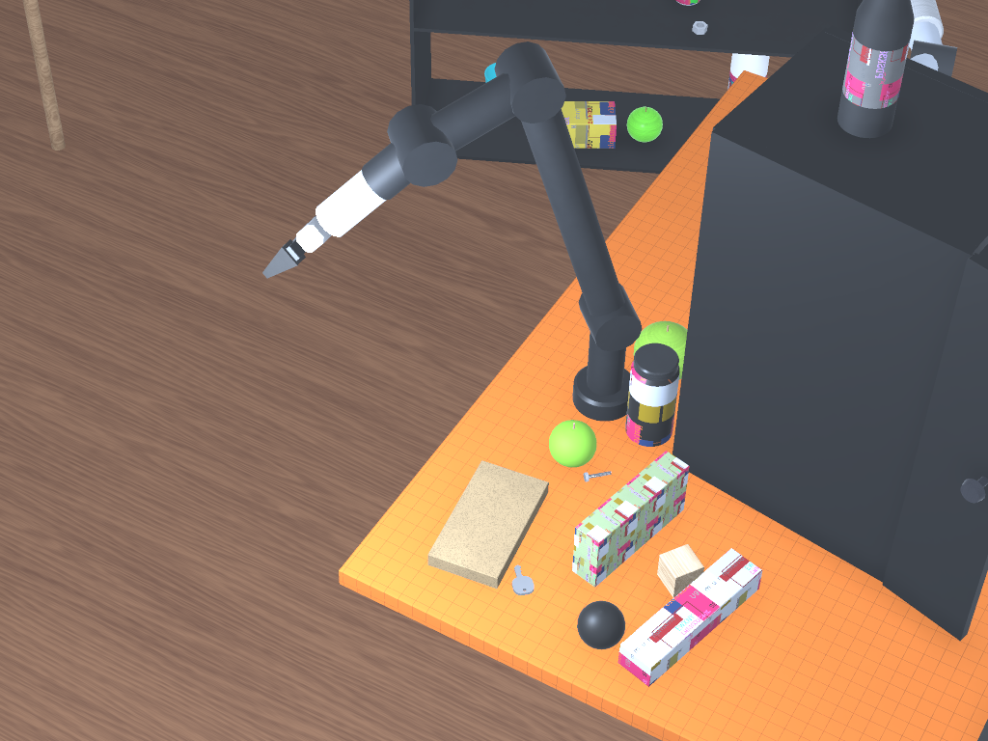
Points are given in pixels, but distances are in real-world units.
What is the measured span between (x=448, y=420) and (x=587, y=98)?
979 millimetres

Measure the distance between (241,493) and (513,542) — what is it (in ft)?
3.61

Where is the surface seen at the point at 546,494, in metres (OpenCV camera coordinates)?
(0.066, 0.157, 2.395)

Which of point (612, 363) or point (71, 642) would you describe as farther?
point (71, 642)

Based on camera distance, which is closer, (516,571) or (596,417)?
(516,571)

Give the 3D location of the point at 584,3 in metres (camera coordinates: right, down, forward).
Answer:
(0.180, -0.734, 3.793)

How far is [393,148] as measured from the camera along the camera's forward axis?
6.809 ft

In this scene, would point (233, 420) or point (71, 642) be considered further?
point (233, 420)

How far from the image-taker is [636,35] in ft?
12.21

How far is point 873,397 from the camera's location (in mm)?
2131

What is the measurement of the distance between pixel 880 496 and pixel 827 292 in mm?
285

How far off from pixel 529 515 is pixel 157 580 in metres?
1.04

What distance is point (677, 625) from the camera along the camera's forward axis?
2.21m

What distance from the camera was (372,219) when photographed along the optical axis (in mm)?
3819

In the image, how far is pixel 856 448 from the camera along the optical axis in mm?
2199

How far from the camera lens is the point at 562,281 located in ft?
12.14

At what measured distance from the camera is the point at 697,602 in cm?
223.7
